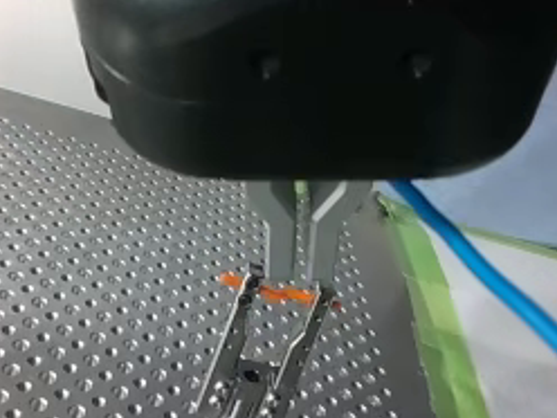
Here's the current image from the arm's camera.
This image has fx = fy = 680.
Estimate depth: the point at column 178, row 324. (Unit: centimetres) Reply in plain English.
44.6 centimeters or so.
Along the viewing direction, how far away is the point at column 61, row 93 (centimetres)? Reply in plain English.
The point at column 61, row 93 sits about 109.2 centimeters away.
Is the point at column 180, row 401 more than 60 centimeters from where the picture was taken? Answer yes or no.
No.
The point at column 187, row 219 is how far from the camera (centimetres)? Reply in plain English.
It's about 56.0 centimeters away.
